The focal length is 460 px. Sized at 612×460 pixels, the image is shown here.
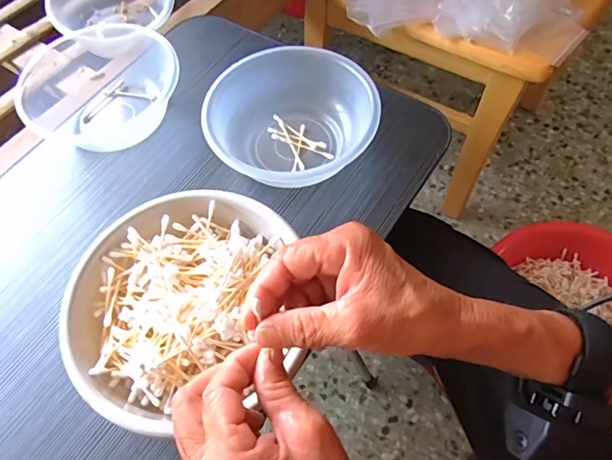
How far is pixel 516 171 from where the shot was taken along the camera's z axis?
1.059 meters

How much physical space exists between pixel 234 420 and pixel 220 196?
20.3 cm

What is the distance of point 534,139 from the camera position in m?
1.097

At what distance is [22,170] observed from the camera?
0.496 metres

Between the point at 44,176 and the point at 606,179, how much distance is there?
1.101 meters

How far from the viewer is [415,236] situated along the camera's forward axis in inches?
19.27

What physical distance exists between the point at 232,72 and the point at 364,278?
0.310 meters

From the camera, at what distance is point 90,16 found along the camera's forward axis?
673 mm

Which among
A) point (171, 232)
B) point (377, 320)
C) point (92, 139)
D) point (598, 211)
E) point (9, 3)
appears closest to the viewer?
point (377, 320)

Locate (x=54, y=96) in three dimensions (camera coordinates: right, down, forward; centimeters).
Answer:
(-36.9, -19.6, 65.6)

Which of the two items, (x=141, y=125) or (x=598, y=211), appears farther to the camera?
(x=598, y=211)

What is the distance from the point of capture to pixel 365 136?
0.446m

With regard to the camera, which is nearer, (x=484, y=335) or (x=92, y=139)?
(x=484, y=335)

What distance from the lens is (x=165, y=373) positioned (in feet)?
1.074

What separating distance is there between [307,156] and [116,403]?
0.295m

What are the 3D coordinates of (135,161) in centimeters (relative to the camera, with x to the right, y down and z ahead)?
(-18.8, -7.6, 49.6)

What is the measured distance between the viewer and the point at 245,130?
49.1 cm

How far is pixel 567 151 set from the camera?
1084 mm

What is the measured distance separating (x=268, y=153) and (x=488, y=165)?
738mm

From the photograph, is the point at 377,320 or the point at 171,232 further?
the point at 171,232

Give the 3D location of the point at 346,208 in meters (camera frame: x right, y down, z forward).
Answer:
(0.040, -0.021, 0.458)

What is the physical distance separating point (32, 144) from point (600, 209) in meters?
1.066

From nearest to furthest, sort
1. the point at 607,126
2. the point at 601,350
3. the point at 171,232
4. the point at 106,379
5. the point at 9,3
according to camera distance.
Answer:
the point at 601,350, the point at 106,379, the point at 171,232, the point at 9,3, the point at 607,126
